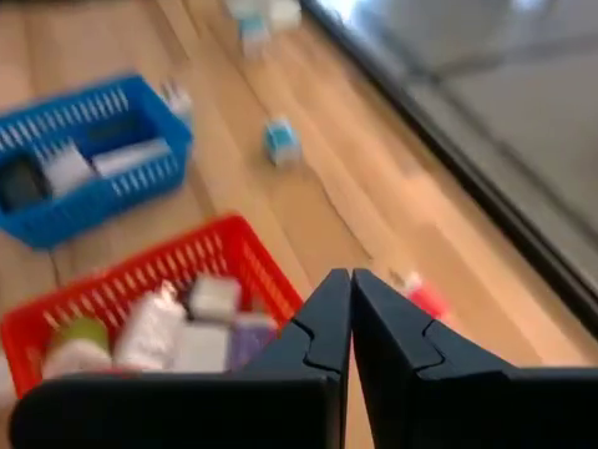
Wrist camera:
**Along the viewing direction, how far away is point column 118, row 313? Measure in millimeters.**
277 mm

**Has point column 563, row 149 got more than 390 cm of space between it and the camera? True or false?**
false

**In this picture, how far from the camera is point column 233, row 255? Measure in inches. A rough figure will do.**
12 in

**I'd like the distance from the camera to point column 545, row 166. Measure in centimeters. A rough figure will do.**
168 cm

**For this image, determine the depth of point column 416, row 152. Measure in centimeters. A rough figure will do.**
42 cm

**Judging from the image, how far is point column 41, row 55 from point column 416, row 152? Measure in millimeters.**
438 mm

